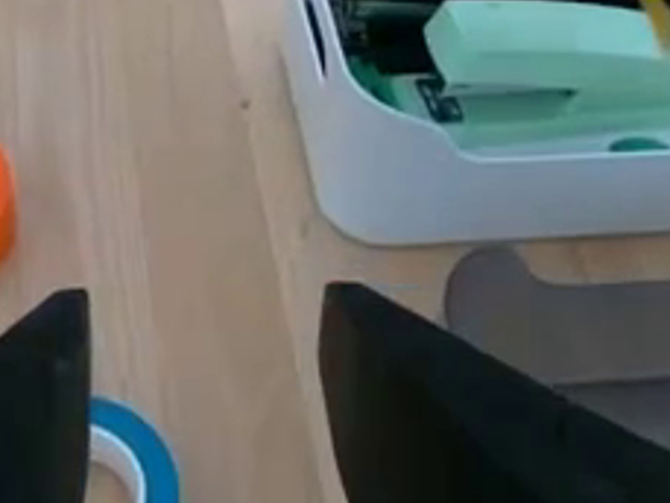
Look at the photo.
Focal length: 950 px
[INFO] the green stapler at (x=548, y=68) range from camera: 37 centimetres.
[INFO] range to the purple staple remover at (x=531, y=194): Not in frame.
